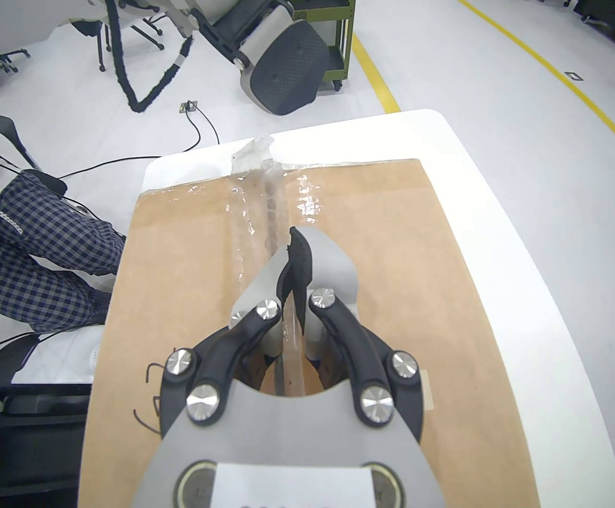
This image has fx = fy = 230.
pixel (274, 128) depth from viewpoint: 127.3cm.
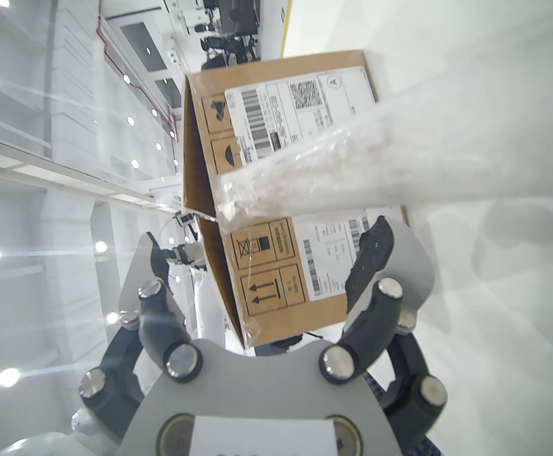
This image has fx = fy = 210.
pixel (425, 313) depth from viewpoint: 17.0cm.
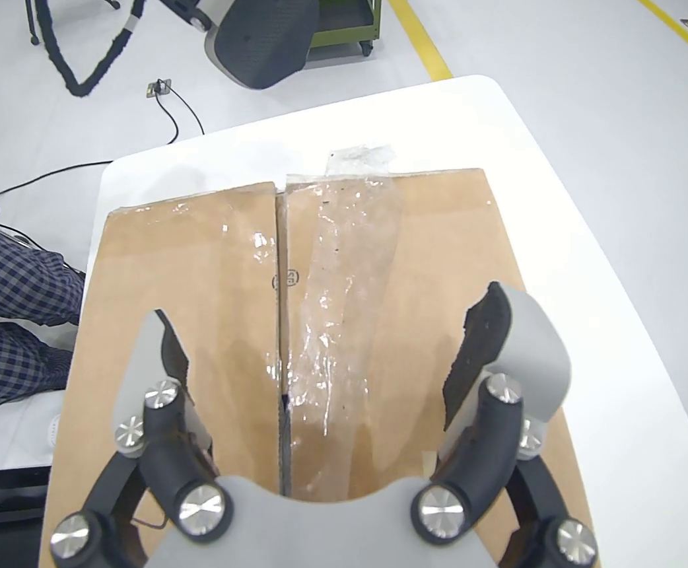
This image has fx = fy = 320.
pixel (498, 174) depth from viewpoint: 38.0cm.
